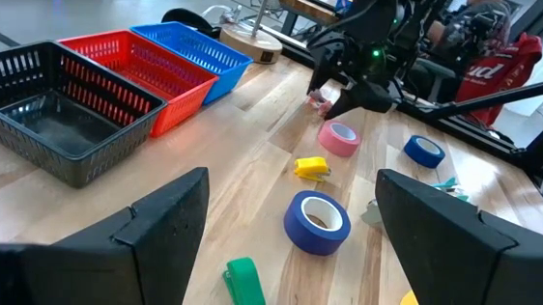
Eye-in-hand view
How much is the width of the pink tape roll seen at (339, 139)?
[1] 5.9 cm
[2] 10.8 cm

[1] 5.9 cm

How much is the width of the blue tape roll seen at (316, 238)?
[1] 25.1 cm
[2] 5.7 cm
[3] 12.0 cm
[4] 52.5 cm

[2] 5.7 cm

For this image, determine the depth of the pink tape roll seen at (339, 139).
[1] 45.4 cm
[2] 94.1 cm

[1] 45.4 cm

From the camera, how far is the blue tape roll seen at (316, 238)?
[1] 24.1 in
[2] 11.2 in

[2] 11.2 in

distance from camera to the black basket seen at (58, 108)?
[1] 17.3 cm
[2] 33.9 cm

[2] 33.9 cm

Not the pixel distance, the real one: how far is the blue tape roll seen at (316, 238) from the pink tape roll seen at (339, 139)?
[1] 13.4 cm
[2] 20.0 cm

[2] 20.0 cm

